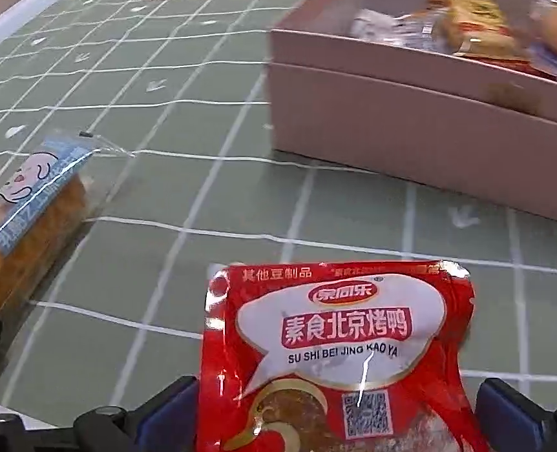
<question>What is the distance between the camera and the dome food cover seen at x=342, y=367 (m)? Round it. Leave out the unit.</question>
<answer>not in this picture</answer>
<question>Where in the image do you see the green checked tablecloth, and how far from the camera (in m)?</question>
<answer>x=179, y=107, 0.28m</answer>
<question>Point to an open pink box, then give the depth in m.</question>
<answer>x=463, y=120, 0.18m</answer>
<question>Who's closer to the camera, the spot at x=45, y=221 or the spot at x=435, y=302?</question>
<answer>spot at x=435, y=302</answer>
